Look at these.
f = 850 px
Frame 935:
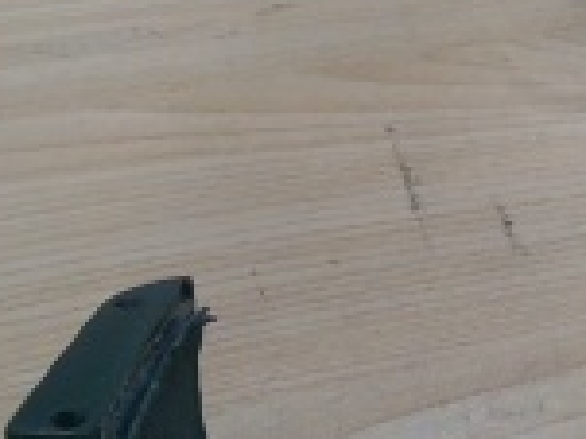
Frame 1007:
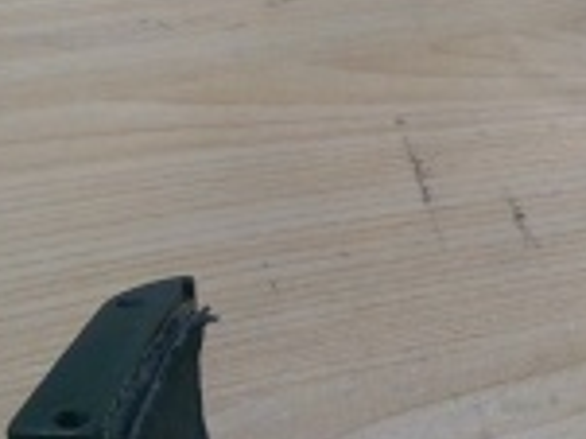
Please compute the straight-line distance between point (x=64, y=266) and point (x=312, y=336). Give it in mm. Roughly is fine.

About 61 millimeters, straight-line.

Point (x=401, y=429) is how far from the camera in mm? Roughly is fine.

Approximately 175 millimeters.

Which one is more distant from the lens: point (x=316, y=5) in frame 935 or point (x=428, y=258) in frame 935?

The farther one is point (x=316, y=5) in frame 935.

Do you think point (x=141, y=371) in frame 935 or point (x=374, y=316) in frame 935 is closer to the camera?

That's point (x=141, y=371) in frame 935.

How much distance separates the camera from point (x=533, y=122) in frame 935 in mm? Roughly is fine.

About 233 millimeters.

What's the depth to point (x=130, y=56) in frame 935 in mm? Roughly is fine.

It's about 248 millimeters away.

